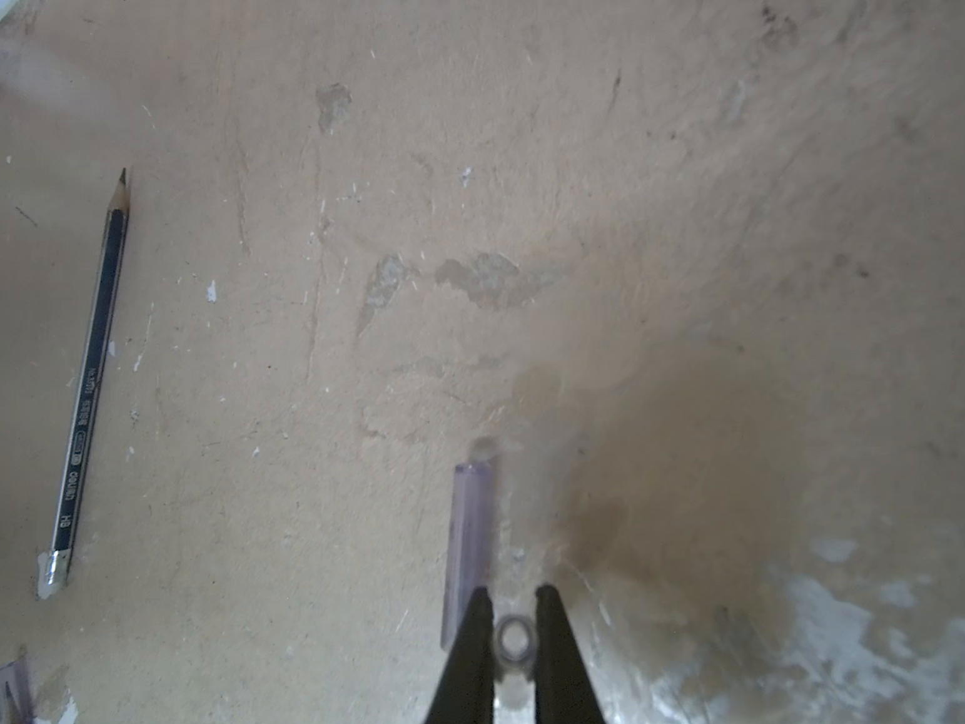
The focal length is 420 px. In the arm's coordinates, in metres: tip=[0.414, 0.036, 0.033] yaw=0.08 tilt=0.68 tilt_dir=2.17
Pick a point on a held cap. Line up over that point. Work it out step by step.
Held cap: at (516, 637)
Going straight down, the gripper lands at: (539, 583)
Error right in the image ~ -0.007 m
Error up in the image ~ -0.014 m
Image right, in the arm's axes = (cos(yaw), sin(yaw)) = (cos(0.08), sin(0.08)) = (0.997, 0.080)
Image up, in the arm's axes = (-sin(yaw), cos(yaw)) = (-0.080, 0.997)
Move = error right * image right + error up * image up = -0.007 * (0.997, 0.080) + (-0.014) * (-0.080, 0.997) = (-0.006, -0.015) m
Goal = tip + move = (0.414, 0.036) + (-0.006, -0.015) = (0.408, 0.021) m
Length of the move = sqrt((-0.006)**2 + (-0.015)**2) = 0.016 m
Lined up before moving (within 0.02 m)? 0.016 < 0.02, so yes
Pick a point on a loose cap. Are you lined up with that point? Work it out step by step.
Loose cap: at (468, 546)
Going straight down, the gripper lands at: (539, 583)
Error right in the image ~ -0.021 m
Error up in the image ~ 0.008 m
Image right, in the arm's axes = (cos(yaw), sin(yaw)) = (cos(0.08), sin(0.08)) = (0.997, 0.080)
Image up, in the arm's axes = (-sin(yaw), cos(yaw)) = (-0.080, 0.997)
Move = error right * image right + error up * image up = -0.021 * (0.997, 0.080) + 0.008 * (-0.080, 0.997) = (-0.022, 0.006) m
Goal = tip + move = (0.414, 0.036) + (-0.022, 0.006) = (0.392, 0.042) m
Length of the move = sqrt((-0.022)**2 + 0.006**2) = 0.023 m
Lined up (within 0.02 m)? 0.023 >= 0.02, so no
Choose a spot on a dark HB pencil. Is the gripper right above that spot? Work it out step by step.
Dark HB pencil: at (89, 402)
Going straight down, the gripper lands at: (539, 583)
Error right in the image ~ -0.222 m
Error up in the image ~ 0.048 m
Image right, in the arm's axes = (cos(yaw), sin(yaw)) = (cos(0.08), sin(0.08)) = (0.997, 0.080)
Image up, in the arm's axes = (-sin(yaw), cos(yaw)) = (-0.080, 0.997)
Move = error right * image right + error up * image up = -0.222 * (0.997, 0.080) + 0.048 * (-0.080, 0.997) = (-0.225, 0.030) m
Goal = tip + move = (0.414, 0.036) + (-0.225, 0.030) = (0.189, 0.066) m
Length of the move = sqrt((-0.225)**2 + 0.030**2) = 0.227 m
Lined up (within 0.02 m)? 0.227 >= 0.02, so no
